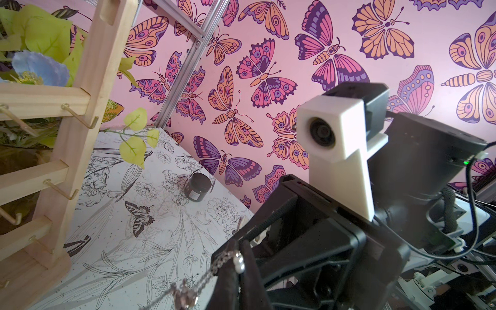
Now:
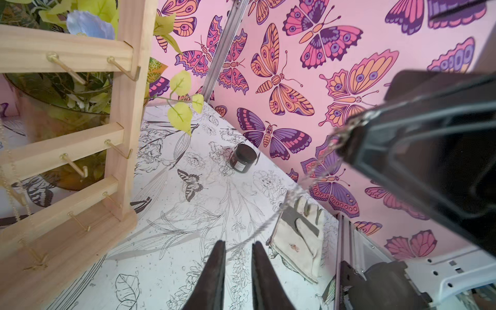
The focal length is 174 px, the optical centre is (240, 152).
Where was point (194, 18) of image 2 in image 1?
[153, 52]
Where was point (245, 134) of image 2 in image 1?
[201, 161]
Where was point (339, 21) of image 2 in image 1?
[280, 74]
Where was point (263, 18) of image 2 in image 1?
[219, 61]
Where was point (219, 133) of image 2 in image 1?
[174, 161]
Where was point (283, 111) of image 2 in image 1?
[236, 142]
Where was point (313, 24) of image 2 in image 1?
[261, 73]
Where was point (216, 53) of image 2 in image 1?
[174, 83]
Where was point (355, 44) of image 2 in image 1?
[292, 93]
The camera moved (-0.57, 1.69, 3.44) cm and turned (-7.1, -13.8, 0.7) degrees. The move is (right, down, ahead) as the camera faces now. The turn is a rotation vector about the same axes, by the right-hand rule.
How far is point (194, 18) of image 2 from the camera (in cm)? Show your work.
Same point in image 1: (153, 52)
Lens distortion: small, but non-square pixels can throw off triangulation
Depth ~ 55.6 cm
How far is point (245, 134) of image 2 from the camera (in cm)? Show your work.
Same point in image 1: (201, 161)
Lens distortion: small
Without the rotation = (201, 161) rotated by (7.1, 13.8, -0.7) degrees = (244, 140)
Disparity in y = 140 - 134 = 6 px, too small to triangulate
Depth ~ 79.0 cm
